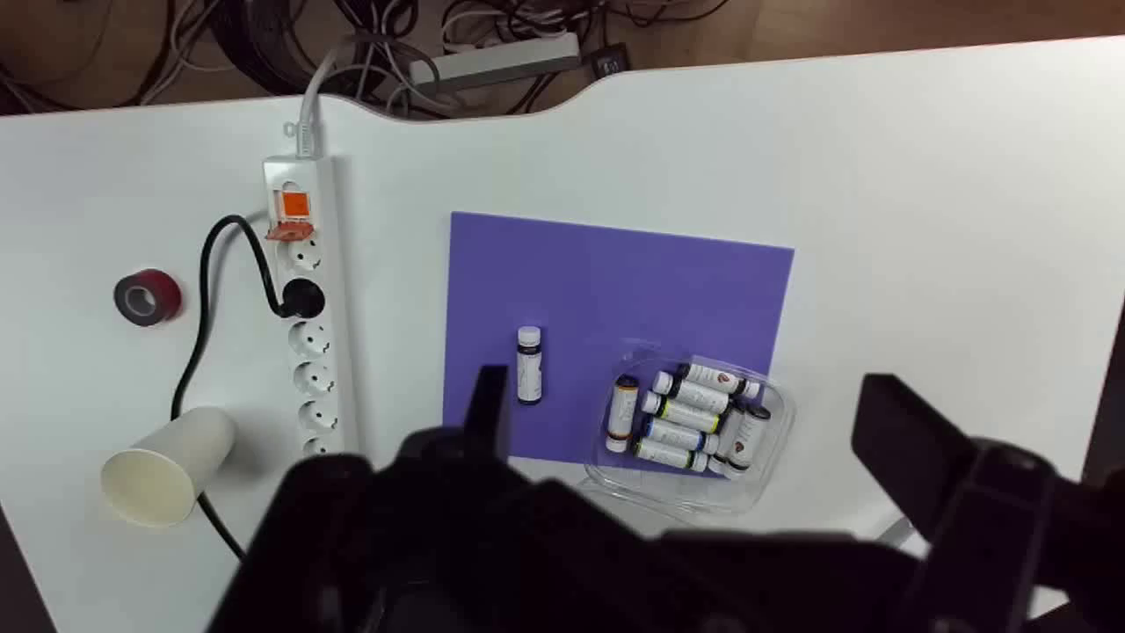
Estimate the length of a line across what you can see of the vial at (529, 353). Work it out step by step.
Real size ≈ 8.1 cm
Edge pixels: (529, 326), (529, 404)
Size in pixels = 404 - 326 = 78 px
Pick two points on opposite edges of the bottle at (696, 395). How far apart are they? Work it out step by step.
Real size ≈ 7.6 cm
Edge pixels: (655, 380), (727, 407)
Size in pixels = sqrt((727 - 655)^2 + (407 - 380)^2) = 77 px
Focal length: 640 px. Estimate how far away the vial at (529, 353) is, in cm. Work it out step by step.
Distance = focal length * real size / size in pixels = 640 * 8.1 / 78 = 66.5 cm
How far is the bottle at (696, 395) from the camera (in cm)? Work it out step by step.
Distance = focal length * real size / size in pixels = 640 * 7.6 / 77 = 63.2 cm
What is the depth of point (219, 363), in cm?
66.9
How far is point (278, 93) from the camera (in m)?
1.260
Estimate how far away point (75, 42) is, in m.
1.246
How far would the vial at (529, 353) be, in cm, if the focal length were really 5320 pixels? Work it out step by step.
Distance = focal length * real size / size in pixels = 5320 * 8.1 / 78 = 552.5 cm
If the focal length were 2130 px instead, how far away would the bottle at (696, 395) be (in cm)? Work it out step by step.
Distance = focal length * real size / size in pixels = 2130 * 7.6 / 77 = 210.2 cm
